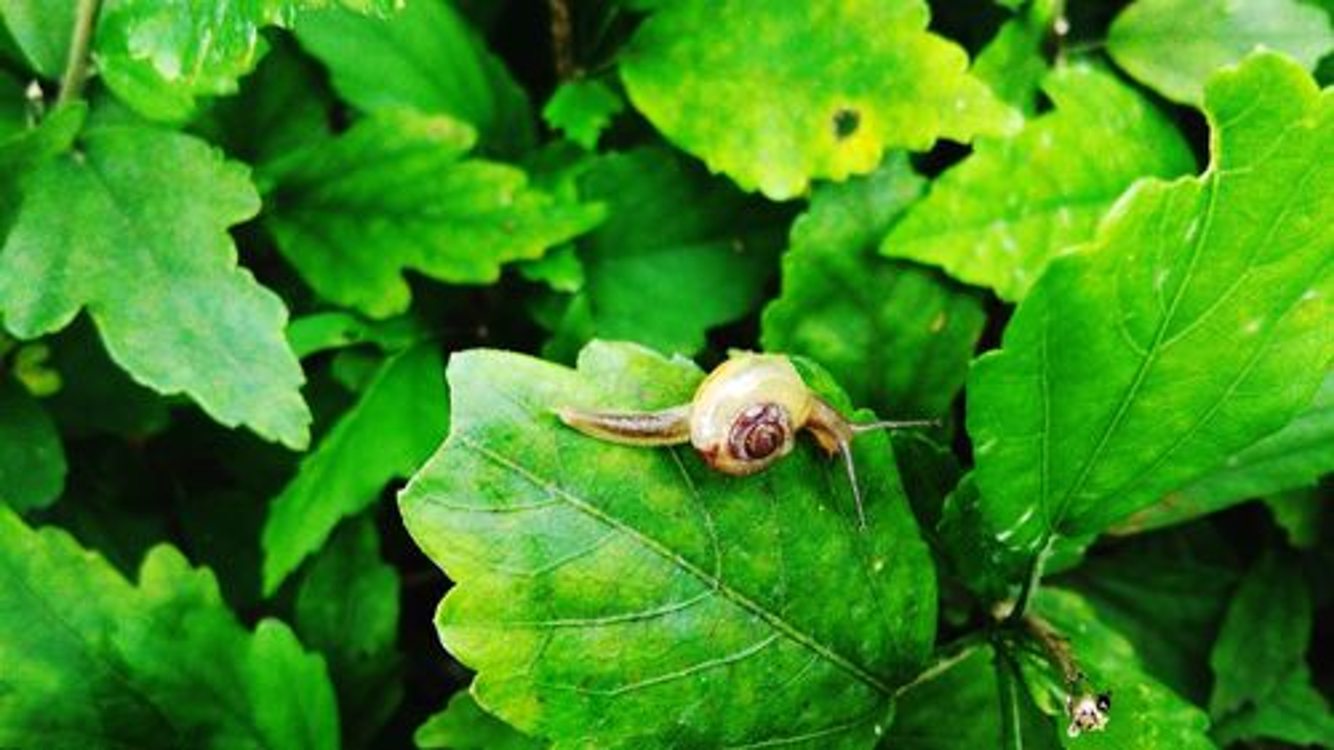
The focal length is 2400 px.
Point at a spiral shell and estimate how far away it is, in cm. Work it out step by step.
Pixel: (748, 412)
Edges: (705, 460), (791, 364)
Span in pixels = √((791 - 705)² + (460 - 364)²) = 129 px
Real span ≈ 1.3 cm
Distance = focal length × real span / span in pixels = 2400 × 1.3 / 129 = 24.2 cm
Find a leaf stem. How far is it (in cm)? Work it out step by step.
Pixel: (1031, 583)
Edges: (1012, 623), (1052, 535)
Span in pixels = √((1052 - 1012)² + (623 - 535)²) = 97 px
Real span ≈ 1.0 cm
Distance = focal length × real span / span in pixels = 2400 × 1.0 / 97 = 24.7 cm
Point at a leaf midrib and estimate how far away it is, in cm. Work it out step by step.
Pixel: (684, 564)
Edges: (460, 436), (892, 692)
Span in pixels = √((892 - 460)² + (692 - 436)²) = 502 px
Real span ≈ 5.1 cm
Distance = focal length × real span / span in pixels = 2400 × 5.1 / 502 = 24.4 cm
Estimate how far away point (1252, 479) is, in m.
0.273
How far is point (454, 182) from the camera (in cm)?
28.8
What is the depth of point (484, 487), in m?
0.231
